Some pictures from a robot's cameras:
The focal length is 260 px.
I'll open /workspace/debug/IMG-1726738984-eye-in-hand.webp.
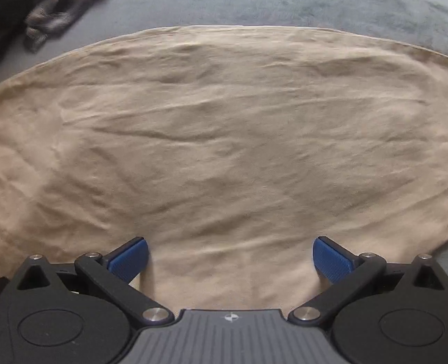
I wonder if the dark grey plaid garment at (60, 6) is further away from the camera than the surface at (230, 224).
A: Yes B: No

A

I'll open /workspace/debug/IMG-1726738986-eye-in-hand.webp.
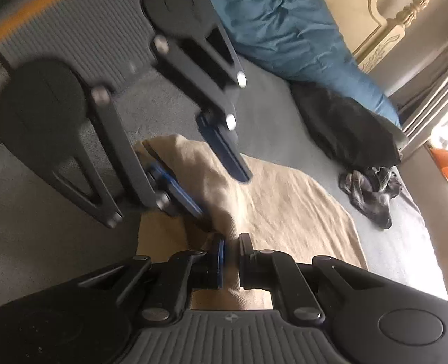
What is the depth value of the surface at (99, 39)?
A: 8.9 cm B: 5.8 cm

A

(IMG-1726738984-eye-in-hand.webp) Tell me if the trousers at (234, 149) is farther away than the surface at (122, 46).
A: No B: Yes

A

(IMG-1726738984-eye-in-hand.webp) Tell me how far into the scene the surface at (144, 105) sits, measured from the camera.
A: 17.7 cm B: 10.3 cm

A

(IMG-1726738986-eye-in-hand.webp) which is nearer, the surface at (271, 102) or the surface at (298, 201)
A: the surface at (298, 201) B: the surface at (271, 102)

A

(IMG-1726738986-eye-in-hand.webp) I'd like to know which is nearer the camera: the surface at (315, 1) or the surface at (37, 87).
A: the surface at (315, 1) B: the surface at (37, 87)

B

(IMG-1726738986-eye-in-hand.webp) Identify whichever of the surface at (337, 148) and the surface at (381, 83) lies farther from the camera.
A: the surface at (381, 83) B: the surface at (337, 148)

A

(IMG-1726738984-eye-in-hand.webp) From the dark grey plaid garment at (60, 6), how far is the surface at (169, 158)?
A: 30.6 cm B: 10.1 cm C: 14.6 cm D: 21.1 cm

A

